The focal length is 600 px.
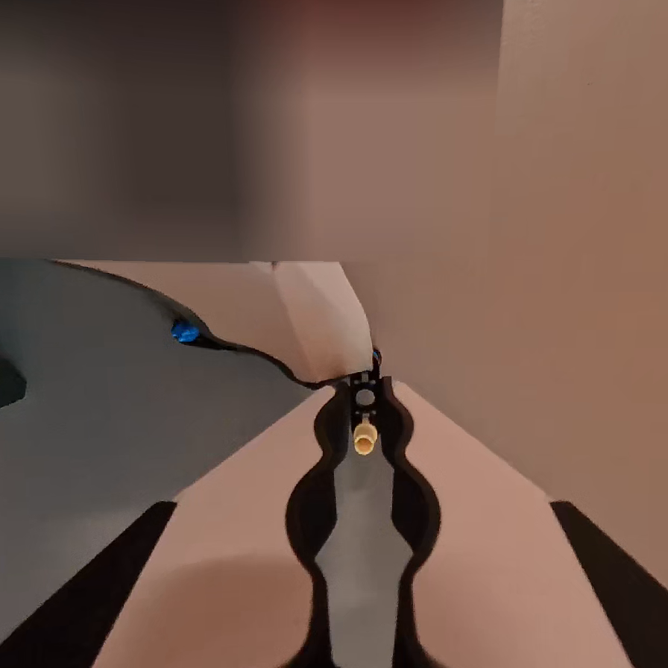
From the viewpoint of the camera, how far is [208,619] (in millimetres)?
70

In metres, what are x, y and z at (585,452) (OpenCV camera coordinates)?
(0.074, 0.037, 0.169)

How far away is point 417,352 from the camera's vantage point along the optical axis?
170 mm

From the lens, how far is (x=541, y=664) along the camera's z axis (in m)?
0.062

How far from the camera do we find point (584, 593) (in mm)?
72

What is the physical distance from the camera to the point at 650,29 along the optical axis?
161 millimetres

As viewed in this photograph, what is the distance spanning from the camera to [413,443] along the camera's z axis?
105mm

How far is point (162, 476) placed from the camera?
0.579 feet

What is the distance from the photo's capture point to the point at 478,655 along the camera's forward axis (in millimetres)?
64

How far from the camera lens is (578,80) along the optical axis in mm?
163
